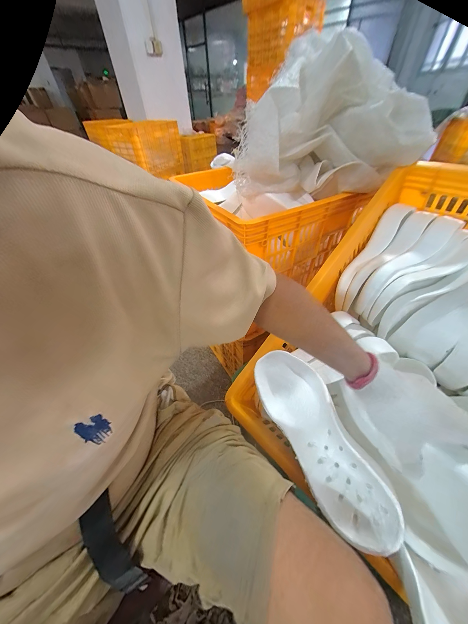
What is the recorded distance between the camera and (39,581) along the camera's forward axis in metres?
0.237

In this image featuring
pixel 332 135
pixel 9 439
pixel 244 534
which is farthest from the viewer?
pixel 332 135

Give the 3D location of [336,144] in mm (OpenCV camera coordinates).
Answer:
(235, -386, 504)

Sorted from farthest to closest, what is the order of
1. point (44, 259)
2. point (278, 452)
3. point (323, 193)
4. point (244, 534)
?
1. point (323, 193)
2. point (278, 452)
3. point (244, 534)
4. point (44, 259)

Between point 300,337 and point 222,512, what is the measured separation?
0.240m

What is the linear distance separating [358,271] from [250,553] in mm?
536

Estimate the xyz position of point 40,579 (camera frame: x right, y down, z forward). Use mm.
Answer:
(-210, 290, 238)

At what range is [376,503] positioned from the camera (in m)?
0.306

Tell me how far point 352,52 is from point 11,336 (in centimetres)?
62.1

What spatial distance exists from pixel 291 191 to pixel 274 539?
692 millimetres

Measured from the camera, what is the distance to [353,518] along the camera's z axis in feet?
1.038

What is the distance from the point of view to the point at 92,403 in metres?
0.190

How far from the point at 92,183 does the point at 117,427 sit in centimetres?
22.5

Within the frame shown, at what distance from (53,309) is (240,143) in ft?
1.707

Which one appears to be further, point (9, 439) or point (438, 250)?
point (438, 250)

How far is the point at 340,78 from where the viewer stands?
18.11 inches

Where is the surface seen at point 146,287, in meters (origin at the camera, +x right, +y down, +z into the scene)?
(-0.070, -0.020, 0.176)

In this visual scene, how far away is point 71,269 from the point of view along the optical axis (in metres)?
0.136

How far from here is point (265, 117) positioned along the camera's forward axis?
1.450ft

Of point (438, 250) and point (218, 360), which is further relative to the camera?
point (218, 360)

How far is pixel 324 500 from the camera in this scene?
327 mm

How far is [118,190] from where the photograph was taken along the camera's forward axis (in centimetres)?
14.1

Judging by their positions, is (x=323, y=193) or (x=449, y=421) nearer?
(x=449, y=421)
